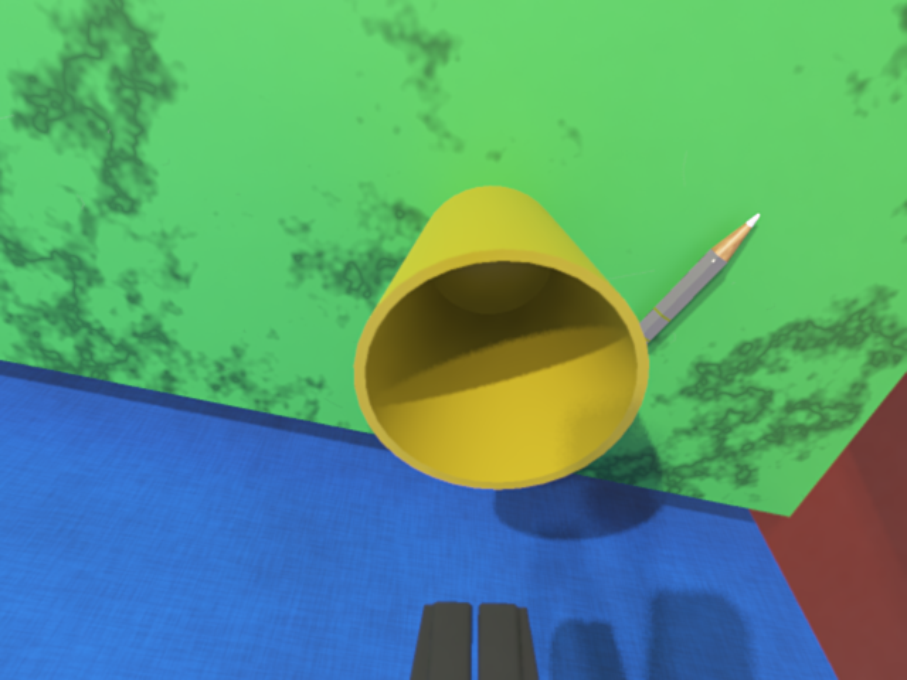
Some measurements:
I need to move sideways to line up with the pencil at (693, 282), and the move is 84 mm to the right.
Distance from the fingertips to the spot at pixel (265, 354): 179 mm.
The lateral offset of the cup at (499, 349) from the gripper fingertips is 9 mm to the right.
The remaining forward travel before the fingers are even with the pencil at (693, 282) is 143 mm.
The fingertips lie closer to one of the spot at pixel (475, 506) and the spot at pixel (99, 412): the spot at pixel (475, 506).
